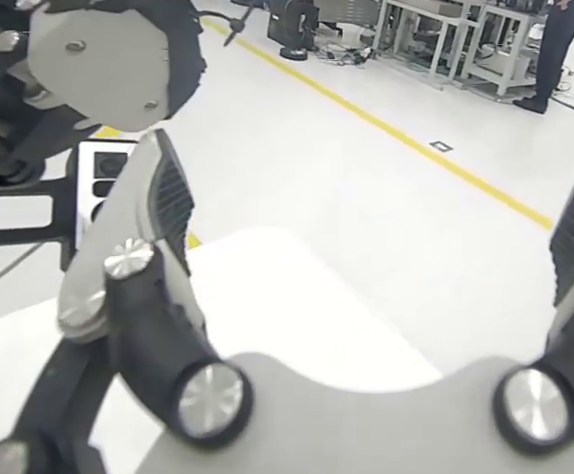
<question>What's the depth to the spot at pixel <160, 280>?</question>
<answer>About 0.086m.</answer>
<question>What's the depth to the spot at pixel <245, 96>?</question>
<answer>About 2.701m.</answer>
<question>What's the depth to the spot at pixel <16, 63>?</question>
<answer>About 0.141m.</answer>
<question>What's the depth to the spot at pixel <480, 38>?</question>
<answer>About 3.466m.</answer>
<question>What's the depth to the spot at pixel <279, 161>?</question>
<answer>About 2.150m.</answer>
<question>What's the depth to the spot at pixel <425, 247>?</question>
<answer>About 1.759m.</answer>
